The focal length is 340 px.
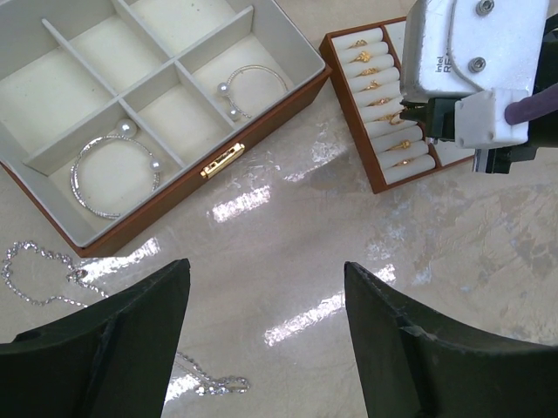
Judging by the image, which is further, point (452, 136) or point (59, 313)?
point (59, 313)

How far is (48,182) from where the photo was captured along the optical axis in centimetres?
25.7

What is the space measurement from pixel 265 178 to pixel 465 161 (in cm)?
19.4

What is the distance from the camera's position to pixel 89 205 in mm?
272

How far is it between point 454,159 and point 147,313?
0.309m

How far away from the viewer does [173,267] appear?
0.131 meters

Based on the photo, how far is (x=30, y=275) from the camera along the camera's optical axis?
0.263 metres

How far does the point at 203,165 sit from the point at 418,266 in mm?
222

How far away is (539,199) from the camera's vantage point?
363 millimetres

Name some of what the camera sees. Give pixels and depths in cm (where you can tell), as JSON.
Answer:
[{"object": "fine chain", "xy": [218, 385]}, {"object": "wooden box", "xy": [261, 113], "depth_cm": 24.9}]

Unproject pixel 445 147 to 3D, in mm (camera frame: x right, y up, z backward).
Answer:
(153, 61, -320)

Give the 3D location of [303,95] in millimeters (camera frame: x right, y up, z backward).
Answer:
(15, 94, -273)

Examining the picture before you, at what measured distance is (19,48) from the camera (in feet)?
0.848

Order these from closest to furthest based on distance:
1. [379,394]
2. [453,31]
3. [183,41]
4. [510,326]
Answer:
[379,394] → [453,31] → [183,41] → [510,326]

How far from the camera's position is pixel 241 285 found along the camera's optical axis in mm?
293

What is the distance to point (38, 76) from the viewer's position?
0.276m

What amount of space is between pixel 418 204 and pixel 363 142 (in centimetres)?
8.5

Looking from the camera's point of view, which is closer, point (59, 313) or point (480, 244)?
point (59, 313)
